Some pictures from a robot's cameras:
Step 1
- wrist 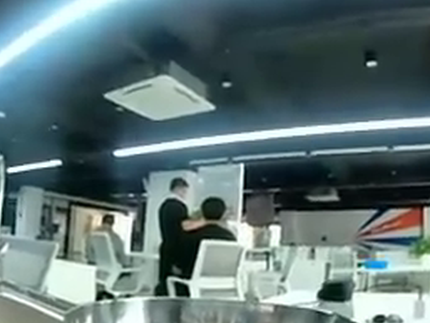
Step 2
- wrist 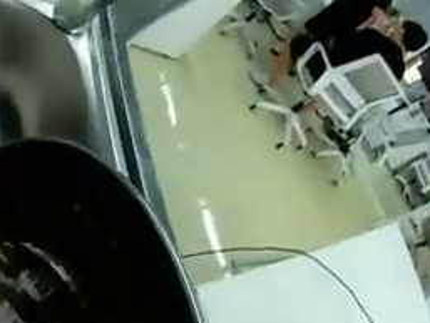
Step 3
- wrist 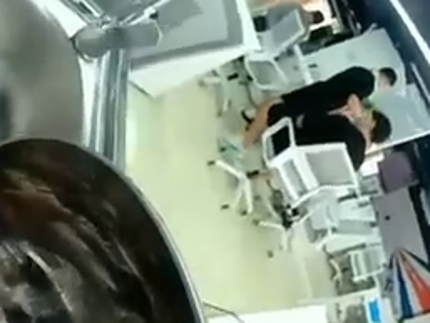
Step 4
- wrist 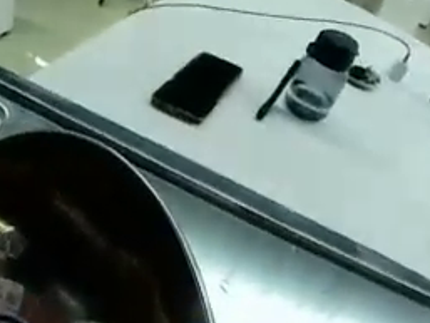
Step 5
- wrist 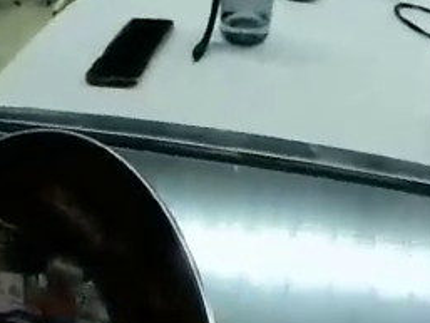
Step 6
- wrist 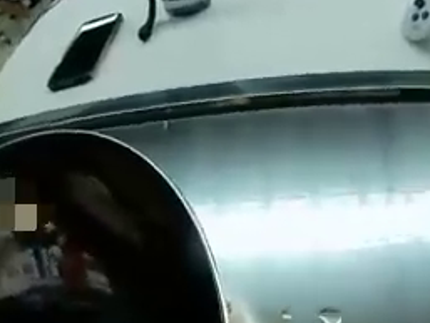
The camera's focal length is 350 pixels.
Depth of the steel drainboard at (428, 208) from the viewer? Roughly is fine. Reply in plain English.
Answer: Close to 0.2 m.
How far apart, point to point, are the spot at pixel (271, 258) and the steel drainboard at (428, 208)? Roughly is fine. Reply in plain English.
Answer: Roughly 0.1 m.
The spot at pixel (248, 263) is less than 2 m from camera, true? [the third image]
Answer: Nope
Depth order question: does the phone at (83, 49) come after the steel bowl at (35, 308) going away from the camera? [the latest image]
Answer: Yep
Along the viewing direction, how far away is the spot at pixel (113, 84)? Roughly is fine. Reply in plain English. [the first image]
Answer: 3.7 m from the camera.
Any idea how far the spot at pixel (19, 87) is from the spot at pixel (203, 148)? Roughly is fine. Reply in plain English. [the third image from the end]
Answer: Best guess: 0.2 m.
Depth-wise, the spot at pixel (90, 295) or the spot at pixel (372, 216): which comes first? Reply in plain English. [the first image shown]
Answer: The spot at pixel (90, 295) is closest.
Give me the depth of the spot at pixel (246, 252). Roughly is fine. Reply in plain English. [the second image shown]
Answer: It's roughly 1.7 m from the lens.
